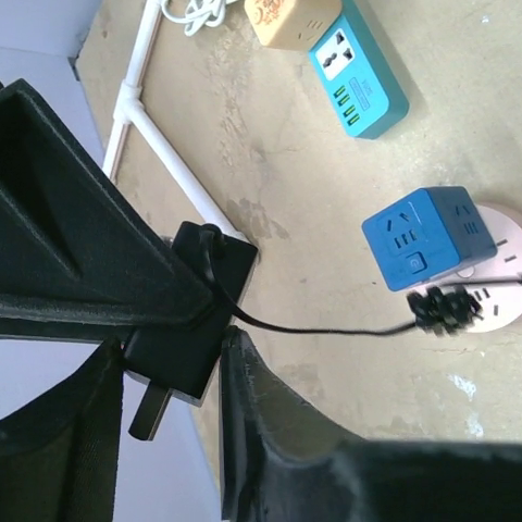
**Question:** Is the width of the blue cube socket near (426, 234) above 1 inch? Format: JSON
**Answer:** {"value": true}

